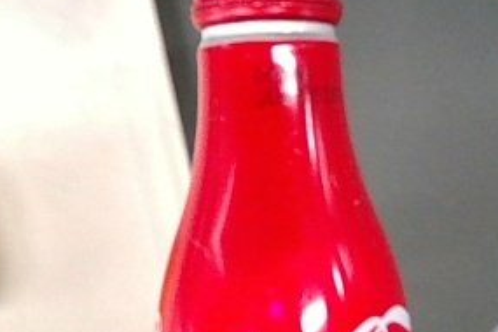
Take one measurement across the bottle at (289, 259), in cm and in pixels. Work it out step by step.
Real size ≈ 4.0 cm
Opposite edges: (170, 259), (394, 259)
Size in the image = 394 - 170 = 224 px
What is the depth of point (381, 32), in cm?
28.1
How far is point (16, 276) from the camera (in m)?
0.29
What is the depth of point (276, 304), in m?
0.11
